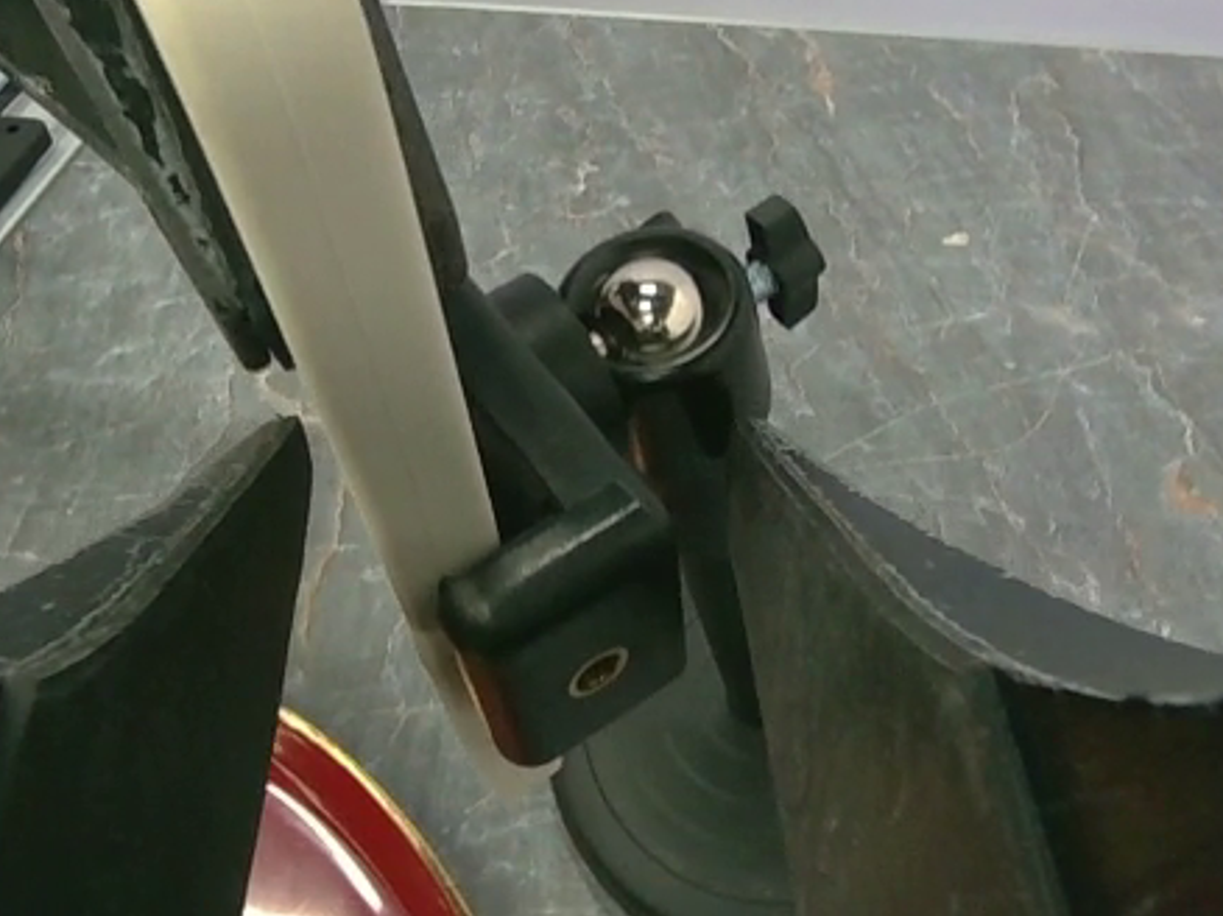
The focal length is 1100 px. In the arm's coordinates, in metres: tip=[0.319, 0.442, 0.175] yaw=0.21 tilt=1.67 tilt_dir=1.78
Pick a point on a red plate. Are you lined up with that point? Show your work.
Red plate: at (350, 889)
Spot straight below the gripper: (519, 450)
Offset right in the image ≈ -0.040 m
Offset up in the image ≈ -0.007 m
Image right, in the arm's axes = (cos(yaw), sin(yaw)) = (cos(0.21), sin(0.21)) = (0.978, 0.208)
Image up, in the arm's axes = (-sin(yaw), cos(yaw)) = (-0.208, 0.978)
Move = offset right · image right + offset up · image up = -0.040 · (0.978, 0.208) + (-0.007) · (-0.208, 0.978) = (-0.038, -0.015) m
Target = tip + move = (0.319, 0.442) + (-0.038, -0.015) = (0.281, 0.427) m
Distance to move = √((-0.038)² + (-0.015)²) = 0.041 m
Lined up (within 0.02 m)? 0.041 ≥ 0.02, so no
